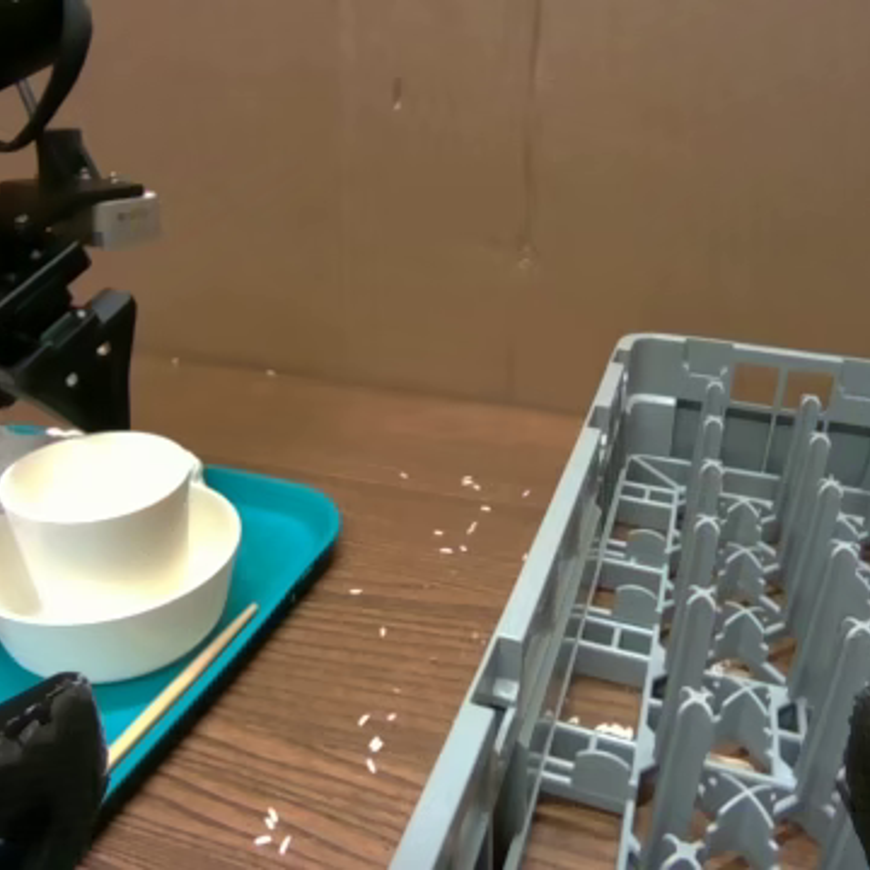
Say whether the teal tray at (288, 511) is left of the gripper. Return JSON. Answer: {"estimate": true}
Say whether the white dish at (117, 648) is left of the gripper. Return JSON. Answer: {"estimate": true}
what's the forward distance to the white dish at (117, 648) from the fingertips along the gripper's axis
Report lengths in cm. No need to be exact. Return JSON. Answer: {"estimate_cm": 19}
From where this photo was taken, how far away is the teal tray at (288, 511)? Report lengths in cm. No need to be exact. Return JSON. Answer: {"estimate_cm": 48}
